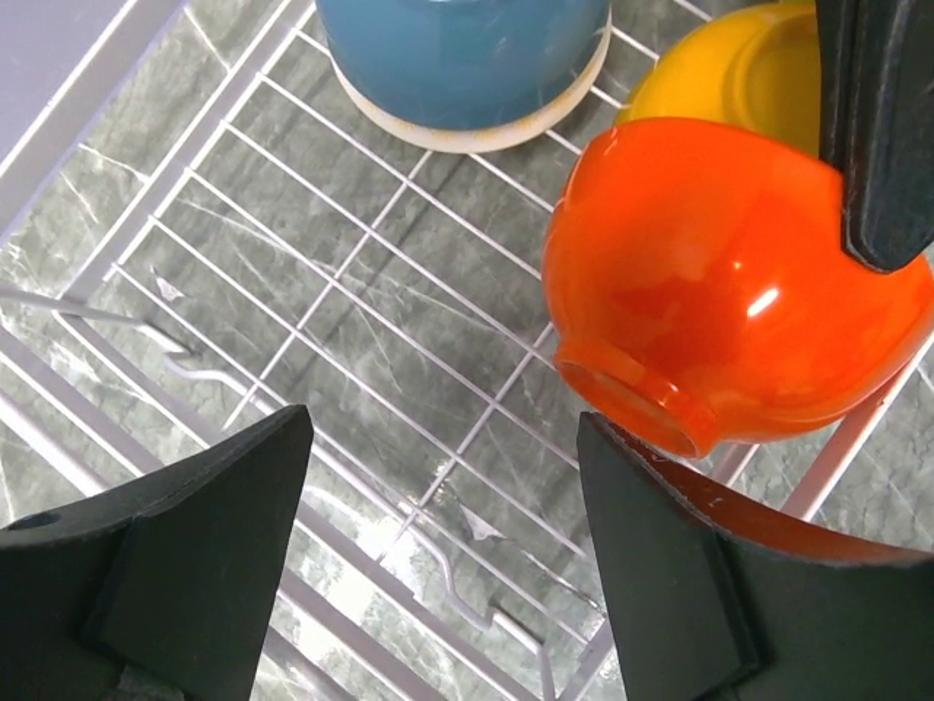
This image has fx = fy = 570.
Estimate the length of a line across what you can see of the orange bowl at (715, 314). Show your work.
True size ~ 9.9 cm
Edge pixels: (582, 156), (841, 416)
Size in pixels = sqrt((841 - 582)**2 + (416 - 156)**2) = 367 px
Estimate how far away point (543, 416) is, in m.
0.272
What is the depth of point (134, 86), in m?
0.301
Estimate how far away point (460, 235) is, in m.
0.283
